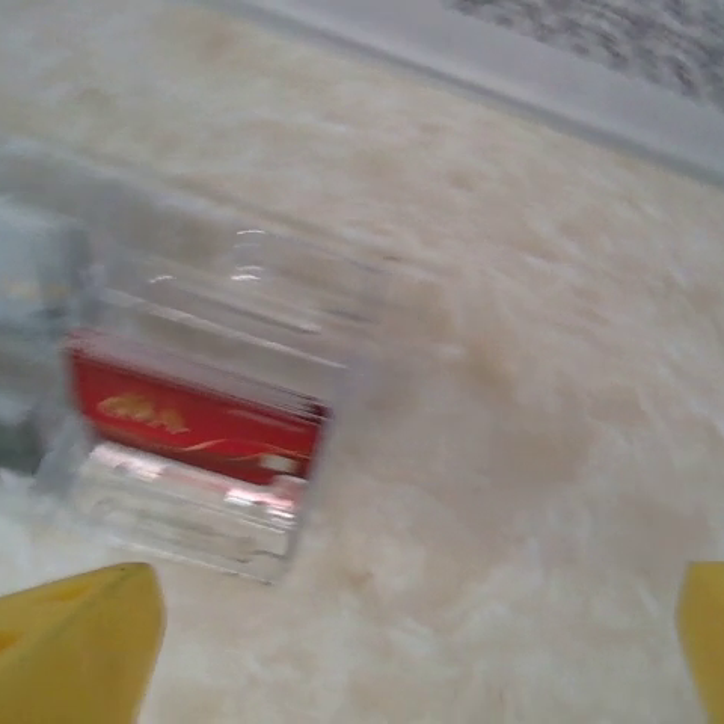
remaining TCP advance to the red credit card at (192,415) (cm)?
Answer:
approx. 11.5 centimeters
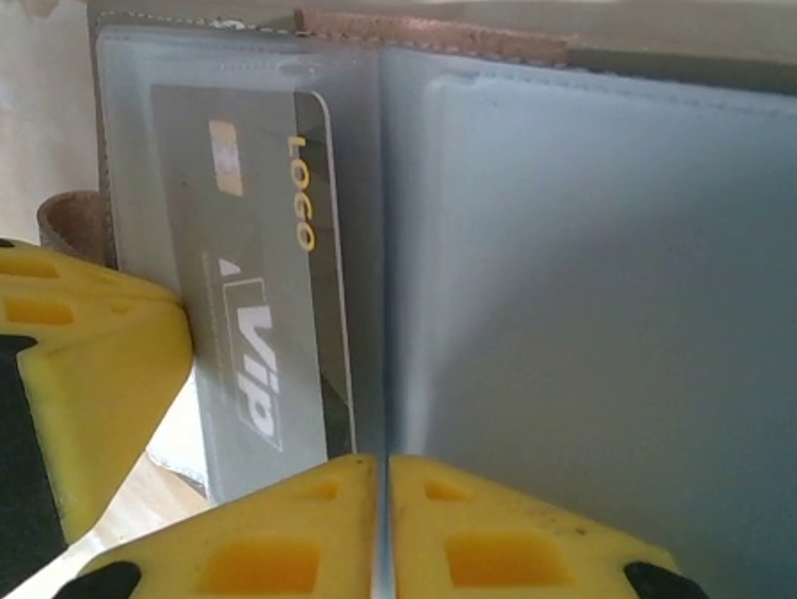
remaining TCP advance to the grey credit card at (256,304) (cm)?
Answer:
approx. 2.9 centimeters
